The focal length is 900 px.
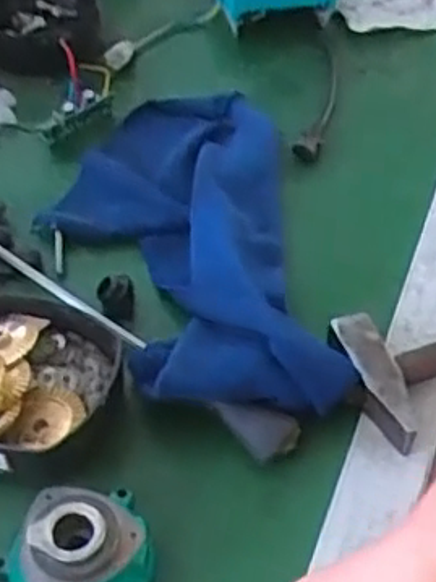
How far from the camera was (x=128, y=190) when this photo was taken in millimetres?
856

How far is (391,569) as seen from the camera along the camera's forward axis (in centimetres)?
36.7

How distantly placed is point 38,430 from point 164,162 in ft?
1.057

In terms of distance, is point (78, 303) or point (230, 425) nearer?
point (230, 425)

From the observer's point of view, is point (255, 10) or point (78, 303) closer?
point (78, 303)

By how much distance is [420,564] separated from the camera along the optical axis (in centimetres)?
36.1

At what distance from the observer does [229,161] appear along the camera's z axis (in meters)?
0.875

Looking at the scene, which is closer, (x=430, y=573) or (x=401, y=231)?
(x=430, y=573)

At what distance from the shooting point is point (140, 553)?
0.599 meters

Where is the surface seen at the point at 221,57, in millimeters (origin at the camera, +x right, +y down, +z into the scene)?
(4, -262, 1048)

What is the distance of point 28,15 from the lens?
1.073 m

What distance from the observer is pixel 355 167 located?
954mm

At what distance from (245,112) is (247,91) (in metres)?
0.047

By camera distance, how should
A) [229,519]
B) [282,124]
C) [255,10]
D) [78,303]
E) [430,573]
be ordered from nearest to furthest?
[430,573]
[229,519]
[78,303]
[282,124]
[255,10]

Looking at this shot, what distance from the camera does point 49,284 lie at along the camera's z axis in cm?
79.1

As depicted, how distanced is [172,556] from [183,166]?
39.1 centimetres

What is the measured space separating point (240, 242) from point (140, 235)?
0.103 meters

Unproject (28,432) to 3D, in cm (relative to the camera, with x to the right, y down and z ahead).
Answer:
(-13.9, 10.3, 66.0)

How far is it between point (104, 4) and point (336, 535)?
2.319 ft

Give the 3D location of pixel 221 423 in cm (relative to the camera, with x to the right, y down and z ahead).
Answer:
(0.3, 10.2, 68.7)

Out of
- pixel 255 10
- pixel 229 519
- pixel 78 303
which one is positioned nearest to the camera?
pixel 229 519

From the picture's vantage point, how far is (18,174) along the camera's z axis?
92.8cm

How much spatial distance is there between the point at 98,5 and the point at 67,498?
2.181 ft
